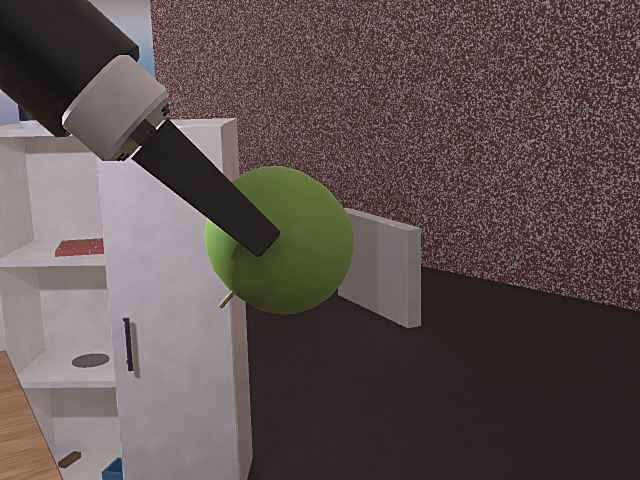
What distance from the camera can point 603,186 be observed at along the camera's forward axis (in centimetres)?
341.0

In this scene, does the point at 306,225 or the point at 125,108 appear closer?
the point at 125,108

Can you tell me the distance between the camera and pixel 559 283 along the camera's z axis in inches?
143.43

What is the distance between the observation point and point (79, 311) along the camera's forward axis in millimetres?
2127

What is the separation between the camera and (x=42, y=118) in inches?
14.65

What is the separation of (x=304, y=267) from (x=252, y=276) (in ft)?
0.082

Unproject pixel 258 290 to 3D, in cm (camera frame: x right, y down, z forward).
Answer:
(-2.9, 2.4, 38.3)

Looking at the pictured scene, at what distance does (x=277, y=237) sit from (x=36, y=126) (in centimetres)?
166.0

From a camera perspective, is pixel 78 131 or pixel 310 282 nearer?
pixel 78 131

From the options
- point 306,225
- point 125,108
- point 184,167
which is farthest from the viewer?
point 306,225

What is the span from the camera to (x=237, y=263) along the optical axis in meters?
0.379

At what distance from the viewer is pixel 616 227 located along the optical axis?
339.7 centimetres

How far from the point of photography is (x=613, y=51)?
3.282 meters

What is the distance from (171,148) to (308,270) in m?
0.085

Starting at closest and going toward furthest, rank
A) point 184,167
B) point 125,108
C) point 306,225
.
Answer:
point 125,108, point 184,167, point 306,225

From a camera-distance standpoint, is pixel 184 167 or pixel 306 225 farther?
pixel 306 225

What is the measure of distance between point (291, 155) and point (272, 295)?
4.514m

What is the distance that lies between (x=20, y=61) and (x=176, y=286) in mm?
1465

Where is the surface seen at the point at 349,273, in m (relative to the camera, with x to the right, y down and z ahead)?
(0.132, 0.150, 3.605)

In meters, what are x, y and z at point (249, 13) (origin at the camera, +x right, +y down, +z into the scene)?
(-0.433, -1.390, 4.937)

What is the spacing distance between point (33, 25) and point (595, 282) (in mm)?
3436

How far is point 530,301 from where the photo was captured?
3.558 m

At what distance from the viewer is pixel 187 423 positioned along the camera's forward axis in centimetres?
186.9
